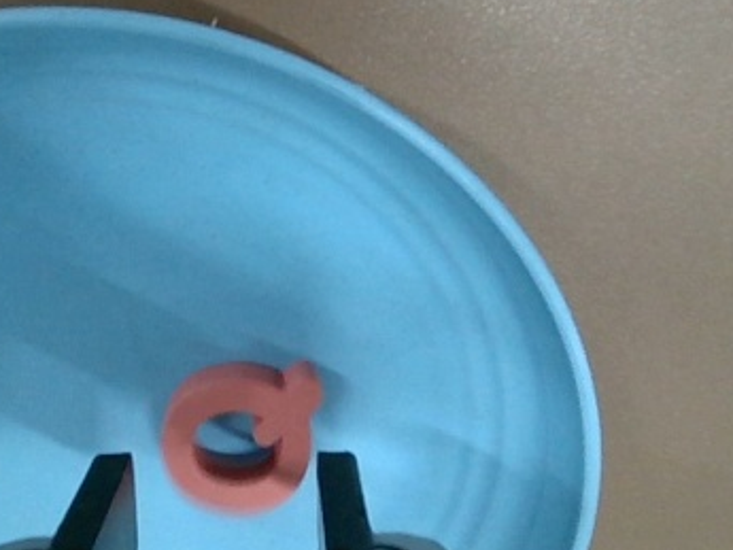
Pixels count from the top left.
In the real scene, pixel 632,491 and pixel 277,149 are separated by 0.118 m, point to point.
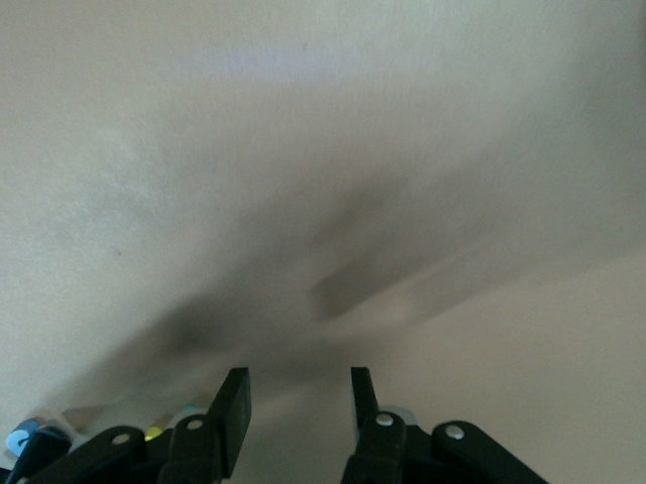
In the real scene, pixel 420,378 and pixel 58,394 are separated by 0.210 m, point to point.
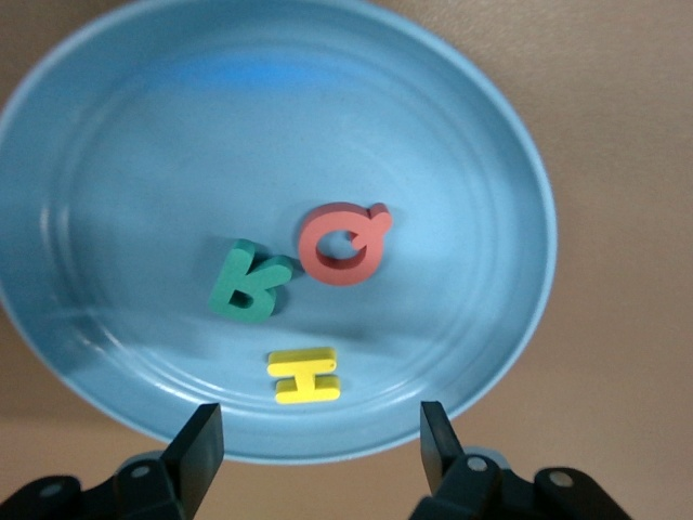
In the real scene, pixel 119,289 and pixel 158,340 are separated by 0.029 m, point to point.
